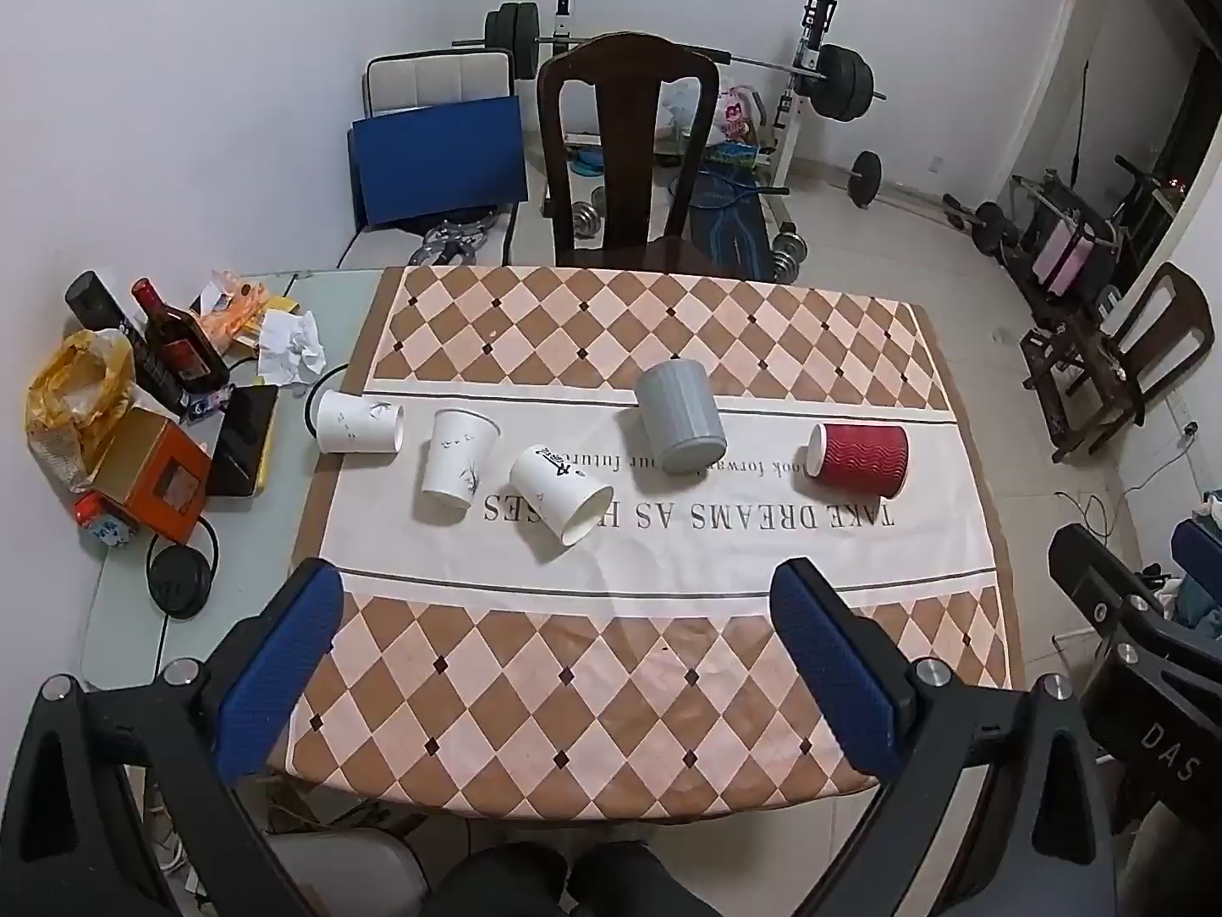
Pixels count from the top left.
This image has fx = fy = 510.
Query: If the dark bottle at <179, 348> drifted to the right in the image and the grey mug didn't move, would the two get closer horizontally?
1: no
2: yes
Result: 2
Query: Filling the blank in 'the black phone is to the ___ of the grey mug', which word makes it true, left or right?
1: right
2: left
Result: 2
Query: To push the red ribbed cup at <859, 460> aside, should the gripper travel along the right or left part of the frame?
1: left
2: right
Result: 2
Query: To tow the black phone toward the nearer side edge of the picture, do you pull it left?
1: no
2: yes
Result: 2
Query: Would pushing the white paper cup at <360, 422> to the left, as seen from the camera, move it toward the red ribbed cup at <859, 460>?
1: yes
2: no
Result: 2
